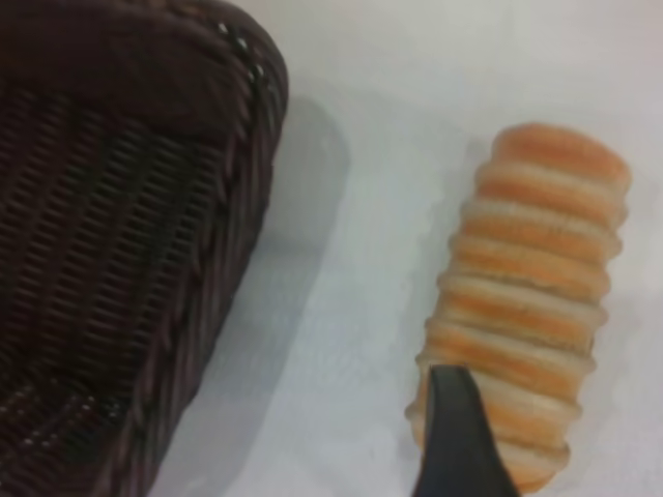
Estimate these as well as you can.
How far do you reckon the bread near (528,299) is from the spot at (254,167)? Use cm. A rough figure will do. 11
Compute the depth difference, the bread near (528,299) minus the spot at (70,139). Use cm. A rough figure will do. -9
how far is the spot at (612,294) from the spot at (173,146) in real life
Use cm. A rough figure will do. 21
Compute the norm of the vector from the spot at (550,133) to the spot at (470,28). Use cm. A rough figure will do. 8
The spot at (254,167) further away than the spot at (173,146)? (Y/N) N
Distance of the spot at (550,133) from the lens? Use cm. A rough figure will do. 25
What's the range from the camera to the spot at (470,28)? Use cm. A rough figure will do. 30
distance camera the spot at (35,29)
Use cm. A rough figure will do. 27
